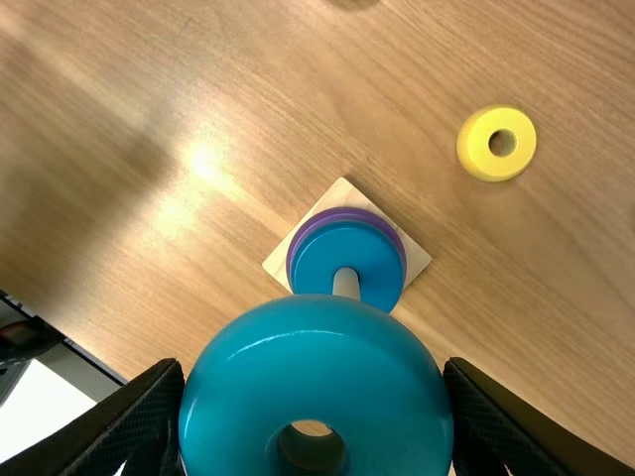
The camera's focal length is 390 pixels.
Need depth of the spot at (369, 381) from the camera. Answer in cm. It's 7.8cm away.
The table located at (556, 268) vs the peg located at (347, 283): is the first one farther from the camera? yes
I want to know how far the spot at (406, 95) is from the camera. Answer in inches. 10.2in, roughly.
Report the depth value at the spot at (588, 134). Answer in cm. It's 25.7cm away.
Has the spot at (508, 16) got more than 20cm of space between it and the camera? yes
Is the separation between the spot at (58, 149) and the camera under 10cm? no
